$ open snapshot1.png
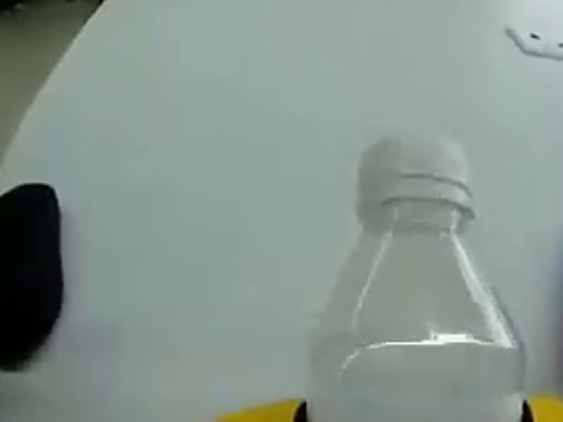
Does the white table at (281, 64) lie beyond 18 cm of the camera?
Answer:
yes
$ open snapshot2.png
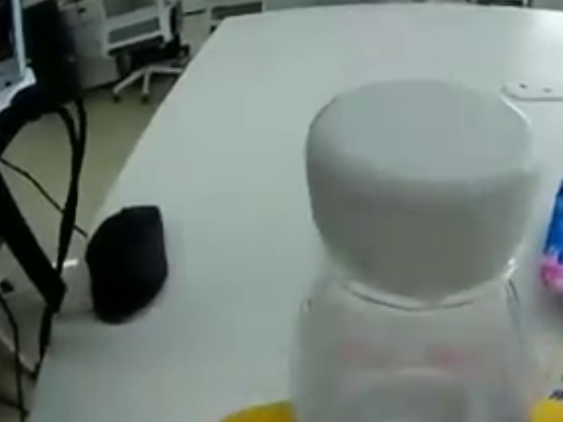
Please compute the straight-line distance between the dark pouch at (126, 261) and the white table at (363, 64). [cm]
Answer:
43.2 cm
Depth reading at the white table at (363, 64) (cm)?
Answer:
56.1 cm
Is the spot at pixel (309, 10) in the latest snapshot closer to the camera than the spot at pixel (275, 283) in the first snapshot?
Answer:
no
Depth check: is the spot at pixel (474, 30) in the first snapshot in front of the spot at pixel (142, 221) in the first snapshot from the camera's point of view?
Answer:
no
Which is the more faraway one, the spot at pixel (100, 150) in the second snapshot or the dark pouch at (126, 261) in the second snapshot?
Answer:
the spot at pixel (100, 150) in the second snapshot
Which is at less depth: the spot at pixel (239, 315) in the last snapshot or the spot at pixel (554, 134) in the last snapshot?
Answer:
the spot at pixel (239, 315) in the last snapshot
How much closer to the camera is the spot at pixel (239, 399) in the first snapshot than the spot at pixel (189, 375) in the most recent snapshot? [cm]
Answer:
6.2 cm
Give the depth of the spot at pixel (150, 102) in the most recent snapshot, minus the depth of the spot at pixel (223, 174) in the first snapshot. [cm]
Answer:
247.3 cm
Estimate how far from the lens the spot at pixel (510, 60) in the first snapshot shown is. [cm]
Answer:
32.2 cm
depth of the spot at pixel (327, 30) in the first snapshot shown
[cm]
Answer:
34.4 cm
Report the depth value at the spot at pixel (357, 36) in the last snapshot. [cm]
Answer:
68.6 cm
